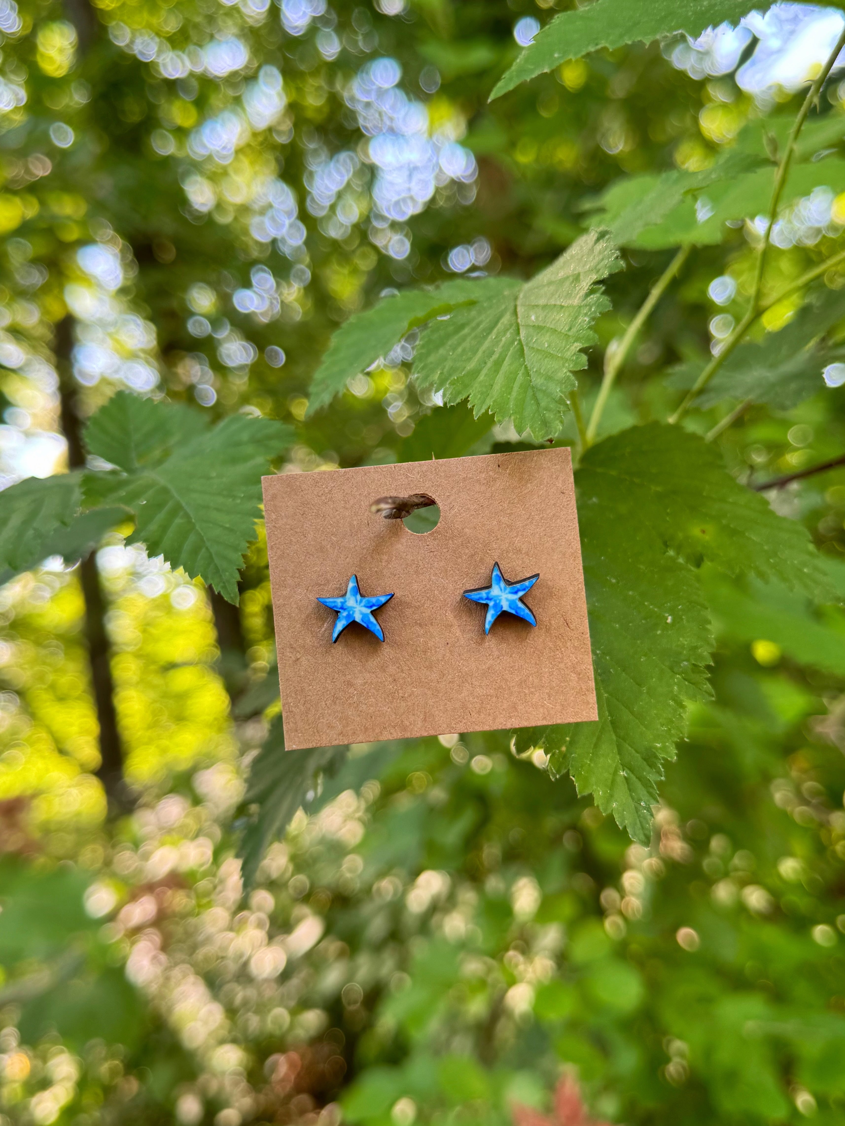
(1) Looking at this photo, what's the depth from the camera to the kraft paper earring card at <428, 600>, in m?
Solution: About 0.148 m from the camera.
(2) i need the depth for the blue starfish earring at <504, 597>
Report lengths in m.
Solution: 0.145 m from the camera.
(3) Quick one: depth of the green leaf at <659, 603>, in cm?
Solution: 16.2 cm, roughly.
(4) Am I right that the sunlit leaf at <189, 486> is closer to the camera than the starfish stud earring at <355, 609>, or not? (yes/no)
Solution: no
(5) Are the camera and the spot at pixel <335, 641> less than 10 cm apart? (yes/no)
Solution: no
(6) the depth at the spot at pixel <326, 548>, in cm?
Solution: I'd estimate 14.7 cm.
